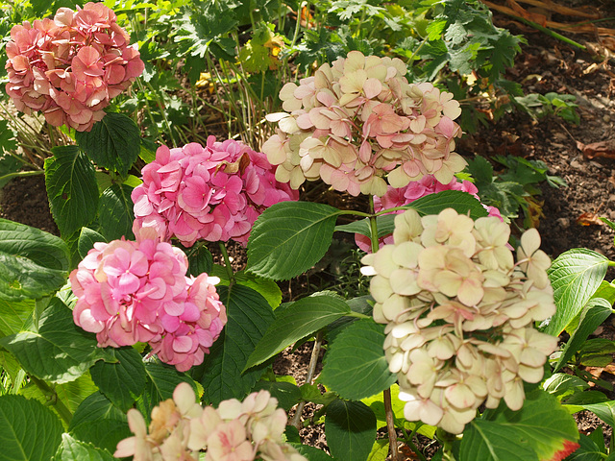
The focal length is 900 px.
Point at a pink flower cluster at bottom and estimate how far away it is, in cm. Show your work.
Location: (147, 300)
Opposite edges: (80, 265), (218, 334)
Apparent size = sqrt((218 - 80)**2 + (334 - 265)**2) = 154 px
Physical size ~ 11.4 cm
Depth = focal length * physical size / apparent size = 900 * 11.4 / 154 = 66.6 cm
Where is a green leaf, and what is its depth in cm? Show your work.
Location: (235, 345)
Opposite edges: (218, 402), (252, 289)
Apparent size = sqrt((252 - 218)**2 + (402 - 289)**2) = 118 px
Physical size ~ 10.7 cm
Depth = focal length * physical size / apparent size = 900 * 10.7 / 118 = 81.6 cm
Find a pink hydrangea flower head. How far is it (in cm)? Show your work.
Location: (364, 128)
Opposite edges: (268, 118), (460, 130)
Apparent size = sqrt((460 - 268)**2 + (130 - 118)**2) = 192 px
Physical size ~ 15.6 cm
Depth = focal length * physical size / apparent size = 900 * 15.6 / 192 = 73.1 cm
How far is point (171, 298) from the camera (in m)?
0.67
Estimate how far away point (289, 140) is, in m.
0.76
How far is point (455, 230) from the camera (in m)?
0.59
